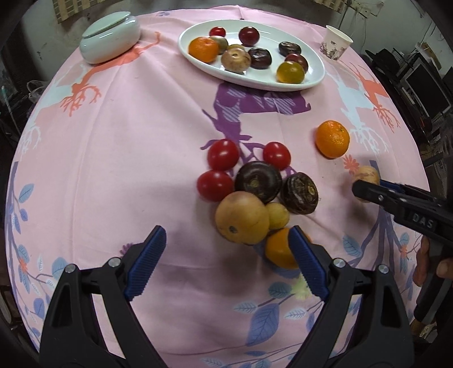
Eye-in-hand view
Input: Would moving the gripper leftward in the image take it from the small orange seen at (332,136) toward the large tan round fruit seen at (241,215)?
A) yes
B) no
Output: A) yes
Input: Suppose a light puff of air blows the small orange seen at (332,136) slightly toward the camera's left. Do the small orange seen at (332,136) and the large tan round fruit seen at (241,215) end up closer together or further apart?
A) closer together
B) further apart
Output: A) closer together
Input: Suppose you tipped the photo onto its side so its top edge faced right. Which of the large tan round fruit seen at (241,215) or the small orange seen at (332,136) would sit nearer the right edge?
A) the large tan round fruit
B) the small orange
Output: B) the small orange
